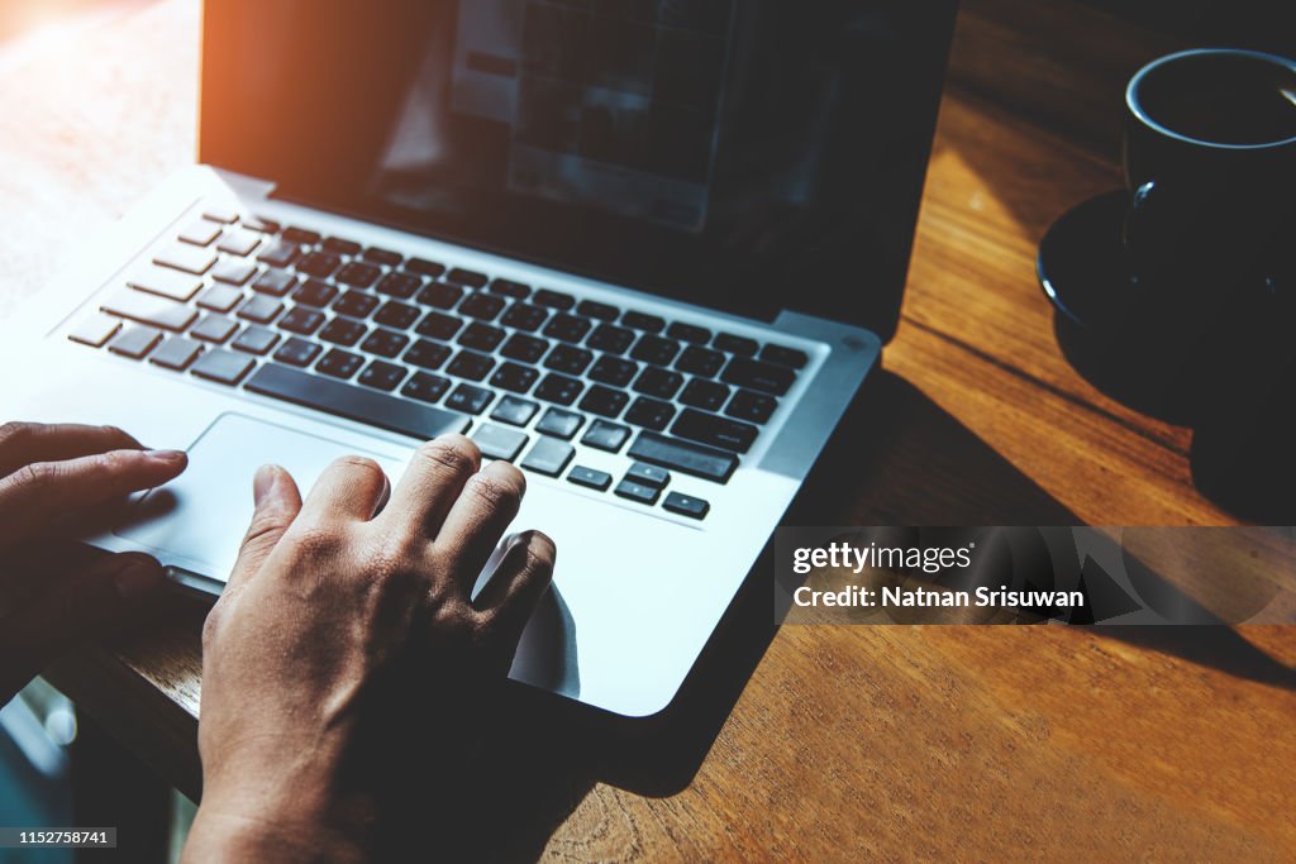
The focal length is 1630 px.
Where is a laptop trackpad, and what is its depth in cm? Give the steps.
Location: (224, 490)
Endpoints: (133, 542), (325, 438)
Apparent size = sqrt((325 - 133)**2 + (542 - 438)**2) = 218 px
True size ~ 7.9 cm
Distance = focal length * true size / apparent size = 1630 * 7.9 / 218 = 59.1 cm
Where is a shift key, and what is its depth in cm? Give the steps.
Location: (149, 310)
Endpoints: (104, 301), (194, 319)
Apparent size = sqrt((194 - 104)**2 + (319 - 301)**2) = 92 px
True size ~ 3.7 cm
Distance = focal length * true size / apparent size = 1630 * 3.7 / 92 = 65.6 cm
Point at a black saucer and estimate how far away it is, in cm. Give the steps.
Location: (1089, 263)
Endpoints: (1085, 330), (1092, 199)
Apparent size = sqrt((1092 - 1085)**2 + (330 - 199)**2) = 131 px
True size ~ 5.4 cm
Distance = focal length * true size / apparent size = 1630 * 5.4 / 131 = 67.2 cm
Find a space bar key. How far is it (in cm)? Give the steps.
Location: (356, 401)
Endpoints: (249, 378), (467, 428)
Apparent size = sqrt((467 - 249)**2 + (428 - 378)**2) = 224 px
True size ~ 8.5 cm
Distance = focal length * true size / apparent size = 1630 * 8.5 / 224 = 61.9 cm
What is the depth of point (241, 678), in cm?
50.8
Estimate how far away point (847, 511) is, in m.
0.614
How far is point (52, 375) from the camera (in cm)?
63.3
